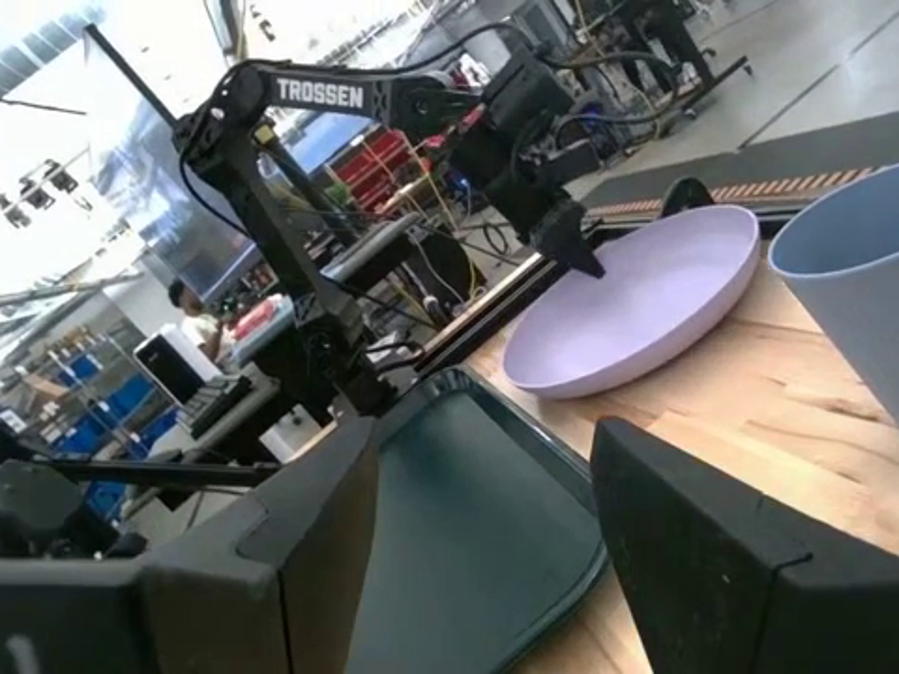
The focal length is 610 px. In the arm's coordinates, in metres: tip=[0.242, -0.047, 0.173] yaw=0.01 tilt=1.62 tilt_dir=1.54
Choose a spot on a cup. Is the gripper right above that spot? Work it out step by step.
Cup: at (892, 259)
Going straight down, the gripper lands: below the picture
Offset right in the picture ≈ 0.135 m
Offset up in the picture ≈ 0.126 m
Picture right, in the arm's axes = (cos(yaw), sin(yaw)) = (cos(0.01), sin(0.01)) = (1.000, 0.010)
Picture up, in the arm's axes = (-sin(yaw), cos(yaw)) = (-0.010, 1.000)
Move = offset right * picture right + offset up * picture up = 0.135 * (1.000, 0.010) + 0.126 * (-0.010, 1.000) = (0.134, 0.127) m
New position = tip + move = (0.242, -0.047) + (0.134, 0.127) = (0.376, 0.080) m
Length of the move = sqrt(0.134^2 + 0.127^2) = 0.185 m
Lined up (within 0.02 m)? 0.185 >= 0.02, so no
